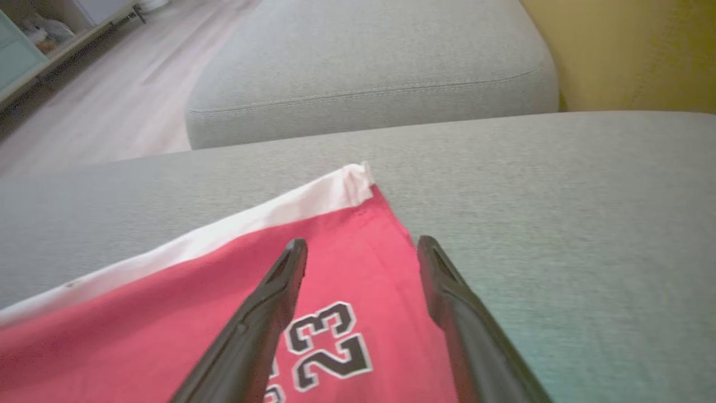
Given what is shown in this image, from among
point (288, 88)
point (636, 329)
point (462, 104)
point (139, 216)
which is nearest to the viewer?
point (636, 329)

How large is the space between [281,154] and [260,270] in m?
0.131

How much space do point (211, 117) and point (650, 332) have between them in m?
0.492

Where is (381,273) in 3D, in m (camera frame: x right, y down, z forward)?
(0.012, 0.026, 0.142)

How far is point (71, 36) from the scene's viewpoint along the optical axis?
5.758ft

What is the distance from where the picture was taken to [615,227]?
14.7cm

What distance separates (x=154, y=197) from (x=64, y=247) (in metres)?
0.076

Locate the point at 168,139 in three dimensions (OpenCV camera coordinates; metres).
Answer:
(-0.721, -0.321, 1.034)

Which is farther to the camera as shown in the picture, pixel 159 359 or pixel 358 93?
pixel 358 93

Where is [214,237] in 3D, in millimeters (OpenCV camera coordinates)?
(-80, 8, 153)

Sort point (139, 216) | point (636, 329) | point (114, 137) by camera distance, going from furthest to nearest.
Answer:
point (114, 137)
point (139, 216)
point (636, 329)

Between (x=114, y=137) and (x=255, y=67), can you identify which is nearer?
(x=255, y=67)

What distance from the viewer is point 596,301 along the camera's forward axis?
126 mm

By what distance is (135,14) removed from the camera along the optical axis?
2.335 metres

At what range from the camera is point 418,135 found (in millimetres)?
237

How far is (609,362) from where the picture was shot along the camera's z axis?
11.1 centimetres

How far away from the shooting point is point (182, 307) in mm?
140

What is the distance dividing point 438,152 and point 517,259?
0.335 ft

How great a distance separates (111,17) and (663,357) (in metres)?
3.046

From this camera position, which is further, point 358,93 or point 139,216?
point 358,93

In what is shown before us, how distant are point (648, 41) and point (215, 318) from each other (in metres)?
0.459

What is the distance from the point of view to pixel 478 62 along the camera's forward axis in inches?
12.97

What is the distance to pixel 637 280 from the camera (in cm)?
12.8
